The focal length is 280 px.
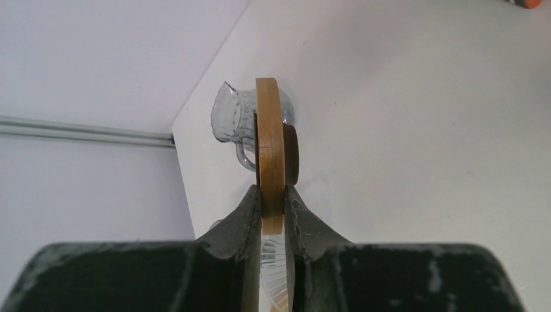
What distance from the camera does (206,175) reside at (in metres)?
0.609

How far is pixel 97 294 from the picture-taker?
0.030 meters

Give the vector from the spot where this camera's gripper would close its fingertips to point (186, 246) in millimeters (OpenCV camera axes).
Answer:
(-10, -7, -115)

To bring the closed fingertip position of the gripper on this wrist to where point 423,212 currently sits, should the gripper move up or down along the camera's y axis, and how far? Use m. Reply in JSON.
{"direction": "down", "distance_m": 0.039}

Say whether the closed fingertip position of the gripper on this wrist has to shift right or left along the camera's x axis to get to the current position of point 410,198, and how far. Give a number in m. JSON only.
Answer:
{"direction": "right", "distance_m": 0.142}

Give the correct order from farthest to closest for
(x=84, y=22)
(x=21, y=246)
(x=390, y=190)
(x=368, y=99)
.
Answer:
1. (x=21, y=246)
2. (x=84, y=22)
3. (x=368, y=99)
4. (x=390, y=190)

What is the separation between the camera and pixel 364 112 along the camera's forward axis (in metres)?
0.336

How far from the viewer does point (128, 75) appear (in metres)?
0.565

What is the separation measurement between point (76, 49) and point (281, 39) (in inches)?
14.03

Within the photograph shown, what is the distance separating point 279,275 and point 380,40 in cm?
35.5

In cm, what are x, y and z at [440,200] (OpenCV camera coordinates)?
(16.0, 4.2, 27.0)

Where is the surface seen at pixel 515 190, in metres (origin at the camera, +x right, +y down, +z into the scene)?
(0.198, 0.028, 0.229)

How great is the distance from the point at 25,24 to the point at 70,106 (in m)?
0.194

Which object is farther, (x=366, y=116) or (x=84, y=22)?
(x=84, y=22)

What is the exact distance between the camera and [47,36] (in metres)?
0.448

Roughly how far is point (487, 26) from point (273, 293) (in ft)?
1.404

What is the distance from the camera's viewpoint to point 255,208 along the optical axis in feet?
0.354

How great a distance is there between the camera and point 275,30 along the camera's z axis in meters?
0.465

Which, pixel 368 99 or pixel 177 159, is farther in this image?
pixel 177 159

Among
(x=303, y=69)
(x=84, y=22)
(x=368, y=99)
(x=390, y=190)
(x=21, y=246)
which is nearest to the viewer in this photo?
(x=390, y=190)

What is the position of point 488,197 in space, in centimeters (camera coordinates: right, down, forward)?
(18.6, 3.5, 24.2)

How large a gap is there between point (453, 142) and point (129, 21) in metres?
0.515

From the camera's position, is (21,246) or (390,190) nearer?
(390,190)

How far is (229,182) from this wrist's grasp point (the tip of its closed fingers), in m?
0.407

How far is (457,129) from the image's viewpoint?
26.2 cm

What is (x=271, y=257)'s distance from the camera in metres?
0.441

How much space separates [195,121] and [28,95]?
315mm
